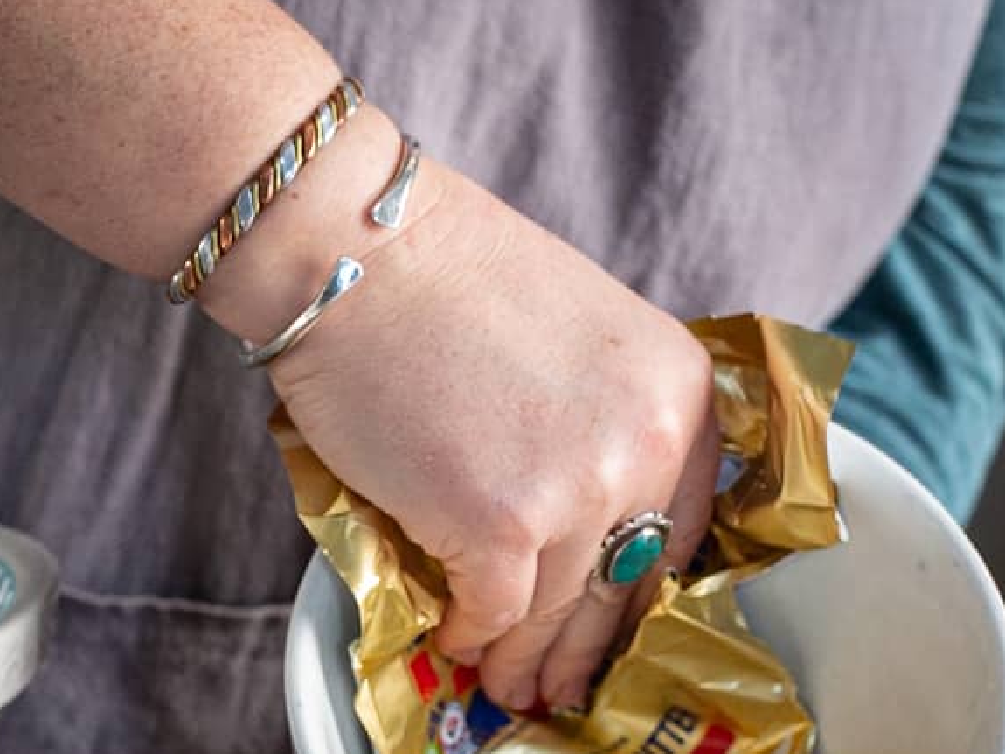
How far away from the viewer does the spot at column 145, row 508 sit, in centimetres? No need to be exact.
65 centimetres

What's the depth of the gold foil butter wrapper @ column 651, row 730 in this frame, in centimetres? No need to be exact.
60 centimetres

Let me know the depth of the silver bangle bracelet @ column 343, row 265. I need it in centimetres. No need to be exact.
53 centimetres

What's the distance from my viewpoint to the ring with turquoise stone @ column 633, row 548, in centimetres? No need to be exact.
57 centimetres

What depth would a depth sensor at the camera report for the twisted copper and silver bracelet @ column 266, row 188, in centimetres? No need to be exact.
52 centimetres

